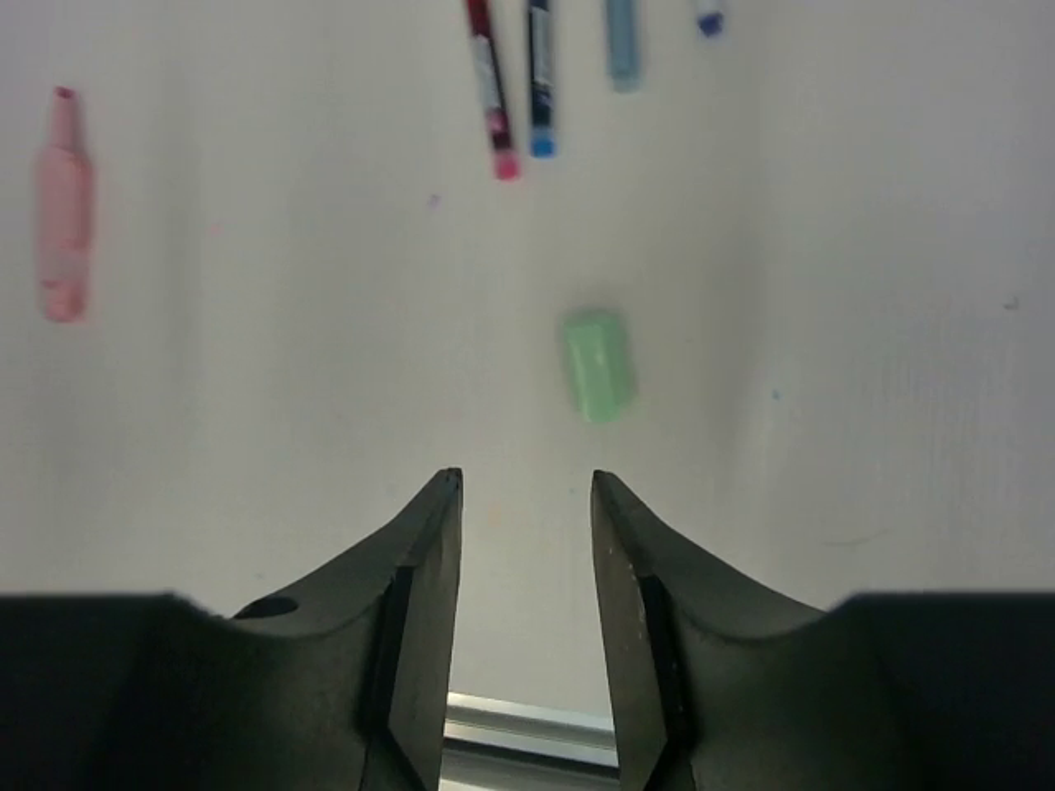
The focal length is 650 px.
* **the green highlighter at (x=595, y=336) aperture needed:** 2.5 centimeters
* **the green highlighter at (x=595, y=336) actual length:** 4.7 centimeters
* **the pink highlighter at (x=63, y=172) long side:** 12.0 centimeters
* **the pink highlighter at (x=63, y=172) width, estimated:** 2.7 centimeters
